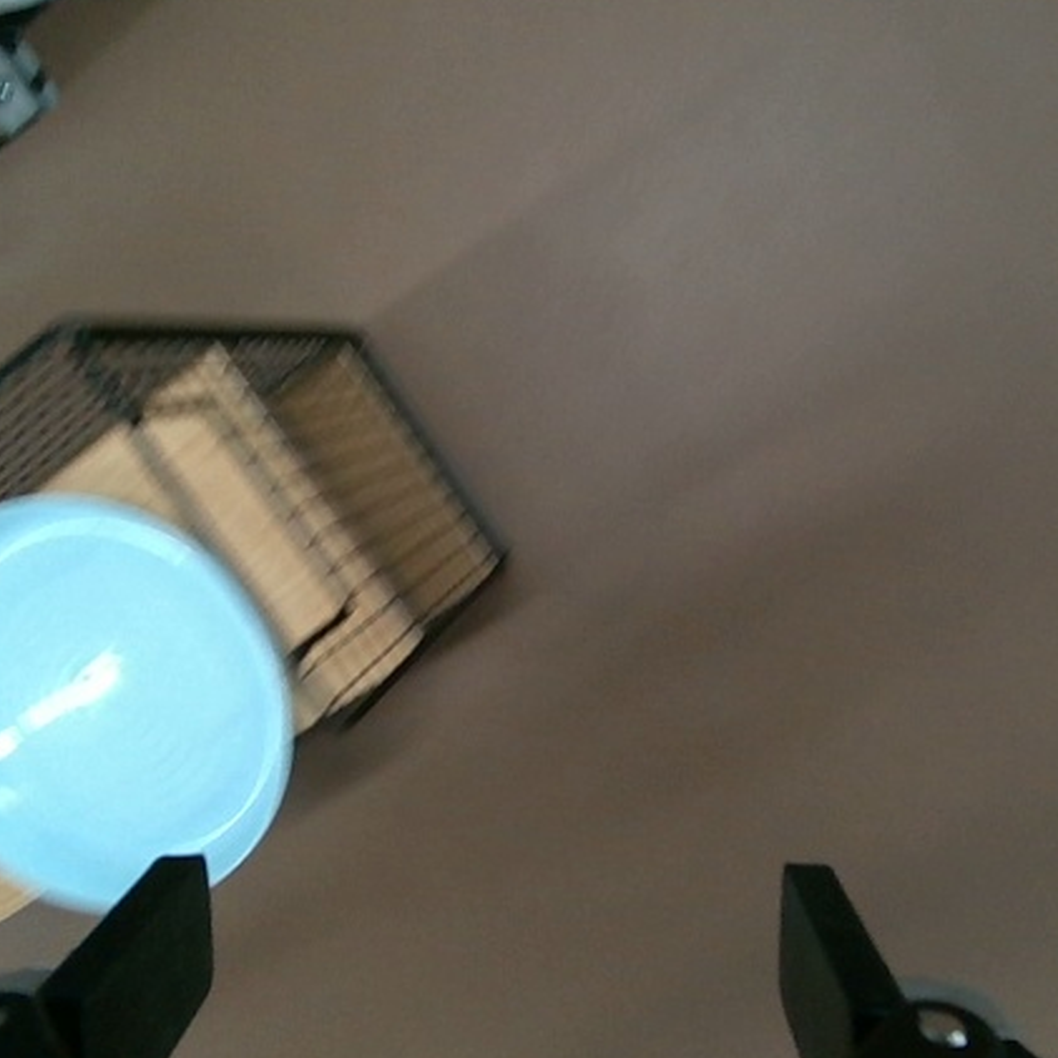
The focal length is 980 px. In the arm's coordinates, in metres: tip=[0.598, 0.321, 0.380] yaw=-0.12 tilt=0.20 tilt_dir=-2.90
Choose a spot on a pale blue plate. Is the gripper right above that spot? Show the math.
Pale blue plate: pixel (91, 694)
Going straight down, the gripper lands at: (671, 509)
Gap right in the picture ≈ -0.227 m
Gap up in the picture ≈ -0.052 m
Picture right, in the arm's axes = (cos(yaw), sin(yaw)) = (cos(-0.12), sin(-0.12)) = (0.993, -0.120)
Picture up, in the arm's axes = (-sin(yaw), cos(yaw)) = (0.120, 0.993)
Move = gap right × picture right + gap up × picture up = -0.227 × (0.993, -0.120) + (-0.052) × (0.120, 0.993) = (-0.232, -0.024) m
New position = tip + move = (0.598, 0.321) + (-0.232, -0.024) = (0.366, 0.297) m
Distance to move = √((-0.232)² + (-0.024)²) = 0.233 m
Lined up (within 0.02 m)? 0.233 ≥ 0.02, so no
